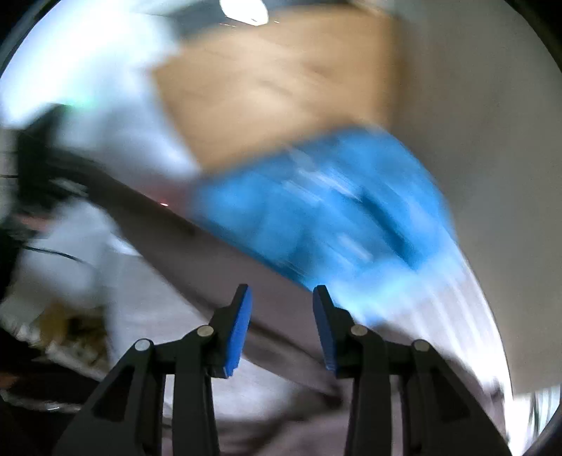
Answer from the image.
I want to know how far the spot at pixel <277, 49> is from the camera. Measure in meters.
0.222

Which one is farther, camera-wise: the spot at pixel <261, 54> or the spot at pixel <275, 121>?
spot at pixel <275, 121>

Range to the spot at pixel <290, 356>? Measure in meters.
0.212

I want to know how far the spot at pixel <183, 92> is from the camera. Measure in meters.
0.215

